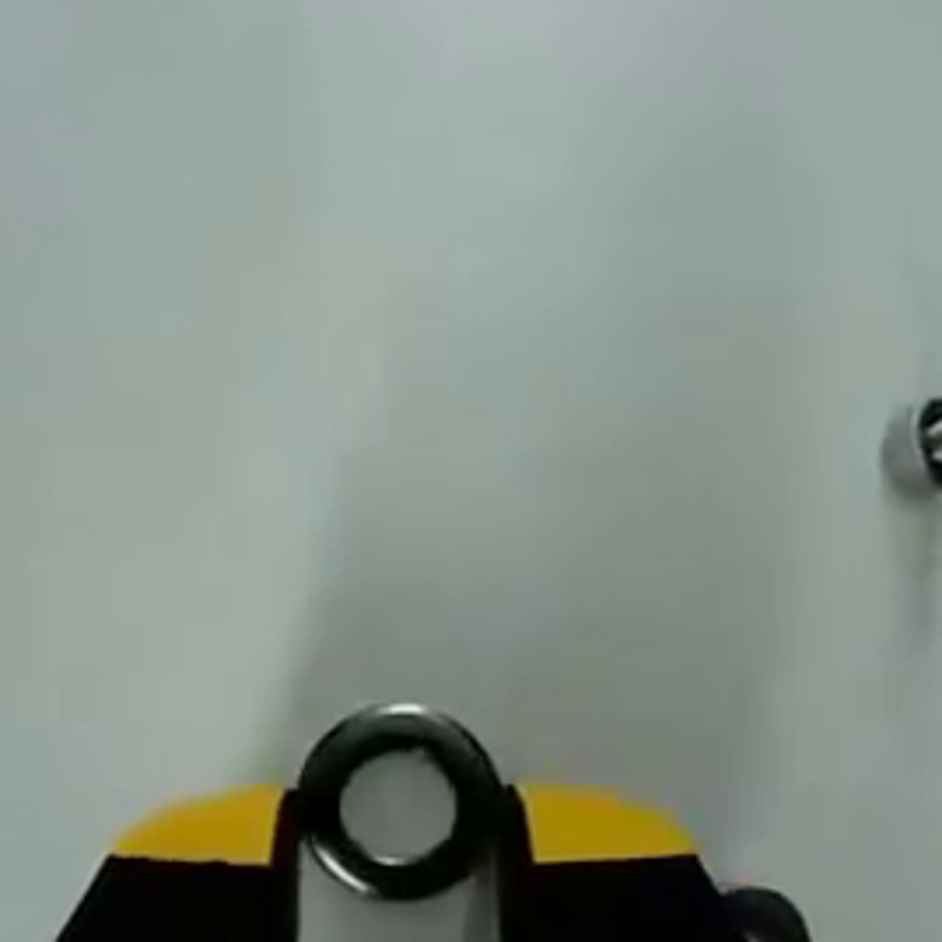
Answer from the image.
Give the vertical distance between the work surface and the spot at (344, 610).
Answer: 0.000m
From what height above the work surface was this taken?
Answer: 0.140m
